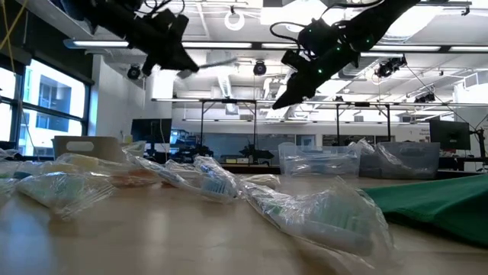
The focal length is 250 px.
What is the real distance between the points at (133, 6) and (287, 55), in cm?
33.1
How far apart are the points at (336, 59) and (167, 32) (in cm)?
35.6
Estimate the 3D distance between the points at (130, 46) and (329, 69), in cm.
42.3
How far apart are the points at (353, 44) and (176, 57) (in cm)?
38.2
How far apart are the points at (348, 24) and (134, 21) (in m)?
0.428
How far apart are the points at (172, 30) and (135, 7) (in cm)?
13.1
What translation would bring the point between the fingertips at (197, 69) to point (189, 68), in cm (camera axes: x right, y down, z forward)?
-1.3, 0.2, -1.9
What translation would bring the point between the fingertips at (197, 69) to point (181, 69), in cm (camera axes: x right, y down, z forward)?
-3.3, 0.4, -1.6
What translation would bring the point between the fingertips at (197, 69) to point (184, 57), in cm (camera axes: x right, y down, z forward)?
-2.2, -1.8, -3.1
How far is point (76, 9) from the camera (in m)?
0.445
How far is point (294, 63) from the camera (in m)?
0.549
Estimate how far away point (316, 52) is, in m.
0.601
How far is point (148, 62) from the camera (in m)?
0.559
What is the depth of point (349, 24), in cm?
51.8
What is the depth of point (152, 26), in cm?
49.7
